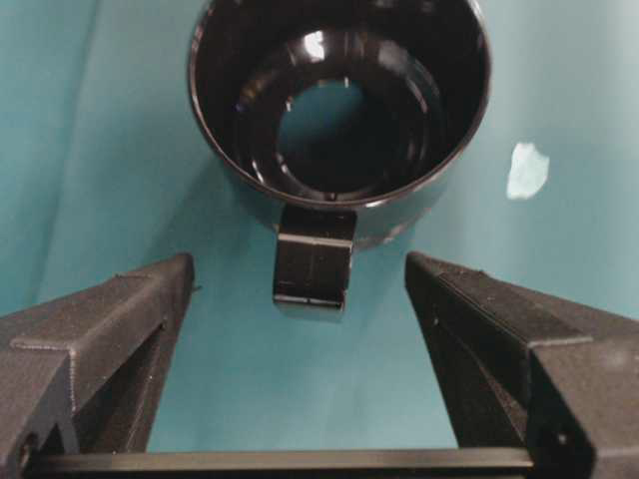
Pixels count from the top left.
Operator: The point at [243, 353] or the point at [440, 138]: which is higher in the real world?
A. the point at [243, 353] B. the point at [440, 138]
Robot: B
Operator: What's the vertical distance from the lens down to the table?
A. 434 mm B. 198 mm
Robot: B
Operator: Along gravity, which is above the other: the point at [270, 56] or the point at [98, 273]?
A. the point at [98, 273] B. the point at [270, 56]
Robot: B
